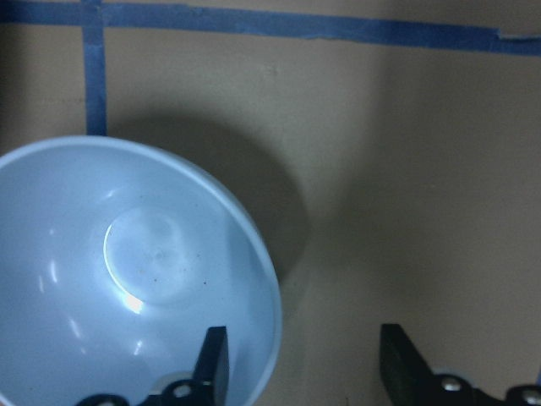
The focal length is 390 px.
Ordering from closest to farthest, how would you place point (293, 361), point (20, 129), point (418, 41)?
1. point (418, 41)
2. point (20, 129)
3. point (293, 361)

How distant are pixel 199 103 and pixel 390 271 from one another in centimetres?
12.4

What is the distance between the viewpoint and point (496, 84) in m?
0.170

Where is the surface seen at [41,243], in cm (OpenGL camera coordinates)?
(-10.7, -1.8, -18.1)

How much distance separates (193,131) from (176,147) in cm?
1.2

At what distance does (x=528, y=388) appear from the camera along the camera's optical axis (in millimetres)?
102

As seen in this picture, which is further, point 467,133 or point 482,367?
point 482,367

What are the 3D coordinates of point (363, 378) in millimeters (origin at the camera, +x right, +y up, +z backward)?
(50, -96, -217)

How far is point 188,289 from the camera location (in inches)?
7.99

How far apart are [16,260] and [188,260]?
0.077m

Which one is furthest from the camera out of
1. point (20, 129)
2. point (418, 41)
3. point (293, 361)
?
point (293, 361)

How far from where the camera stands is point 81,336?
0.195 m

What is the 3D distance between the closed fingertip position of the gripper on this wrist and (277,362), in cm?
6.6

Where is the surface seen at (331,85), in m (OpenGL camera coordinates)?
(0.026, 0.053, -0.176)

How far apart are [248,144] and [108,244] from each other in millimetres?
87

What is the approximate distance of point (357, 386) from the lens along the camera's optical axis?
219 millimetres

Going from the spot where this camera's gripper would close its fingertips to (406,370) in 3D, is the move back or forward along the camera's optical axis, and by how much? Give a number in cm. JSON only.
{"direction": "back", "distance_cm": 4.0}

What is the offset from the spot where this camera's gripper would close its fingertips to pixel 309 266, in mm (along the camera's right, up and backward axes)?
(6, 26, -40)

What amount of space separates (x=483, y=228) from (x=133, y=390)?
0.614 ft

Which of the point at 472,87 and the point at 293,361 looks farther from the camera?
the point at 293,361

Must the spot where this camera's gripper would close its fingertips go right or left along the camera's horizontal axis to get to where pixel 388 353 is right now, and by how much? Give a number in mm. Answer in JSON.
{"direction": "right", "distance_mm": 29}

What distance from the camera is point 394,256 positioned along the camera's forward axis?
19.5 cm

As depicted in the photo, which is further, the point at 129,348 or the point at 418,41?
the point at 129,348

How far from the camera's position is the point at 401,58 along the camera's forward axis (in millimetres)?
170

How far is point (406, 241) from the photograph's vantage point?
7.58 inches

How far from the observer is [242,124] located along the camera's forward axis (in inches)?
7.21

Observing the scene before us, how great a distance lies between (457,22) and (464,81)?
0.081 feet
